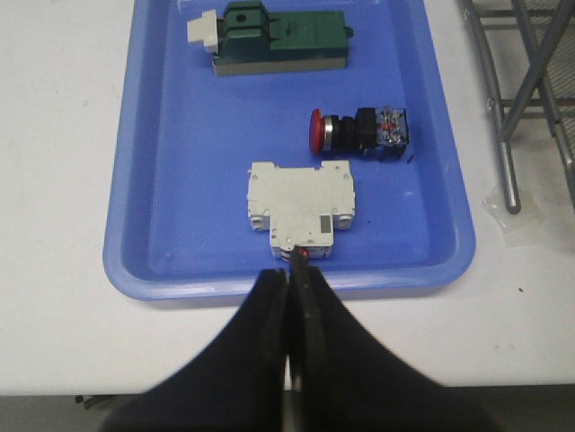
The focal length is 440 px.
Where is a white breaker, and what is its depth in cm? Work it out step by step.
Location: (302, 205)
Opposite edges: (248, 211), (354, 208)
Size in pixels = √((354 − 248)² + (211 − 208)²) = 106 px
True size ≈ 7.5 cm
Distance = focal length × true size ÷ size in pixels = 440 × 7.5 ÷ 106 = 31.1 cm
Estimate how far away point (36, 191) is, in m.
0.365
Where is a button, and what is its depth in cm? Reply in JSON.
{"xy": [358, 131], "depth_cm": 34.2}
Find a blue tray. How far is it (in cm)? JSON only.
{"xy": [181, 152], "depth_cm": 37.1}
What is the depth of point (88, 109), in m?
0.394
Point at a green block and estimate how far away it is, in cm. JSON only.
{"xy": [279, 40], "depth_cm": 37.8}
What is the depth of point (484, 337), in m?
0.310
